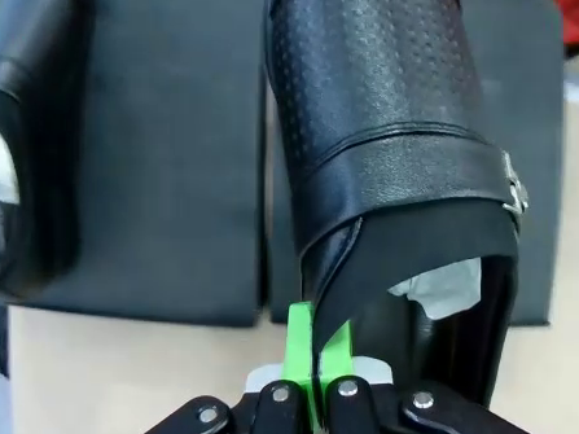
(1) I'm wondering how far the spot at (x=223, y=426) is from the spot at (x=504, y=213). Use centimeters. Format: JSON
Solution: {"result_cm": 8.8}
(2) What's the range from the camera to the spot at (x=259, y=108) (centimeters)? Format: JSON
Solution: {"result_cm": 31.0}
(3) please estimate depth for the spot at (x=257, y=314)
Use centimeters. Format: JSON
Solution: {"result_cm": 32.6}
(4) Guess how far the spot at (x=21, y=166) is from the lens. Use centimeters. Format: JSON
Solution: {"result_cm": 23.6}
(5) Give me the depth of the spot at (x=504, y=213). Use centimeters. Format: JSON
Solution: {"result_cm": 11.5}
(6) the depth at the spot at (x=376, y=284) (centimeters)? Format: JSON
Solution: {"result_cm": 11.5}
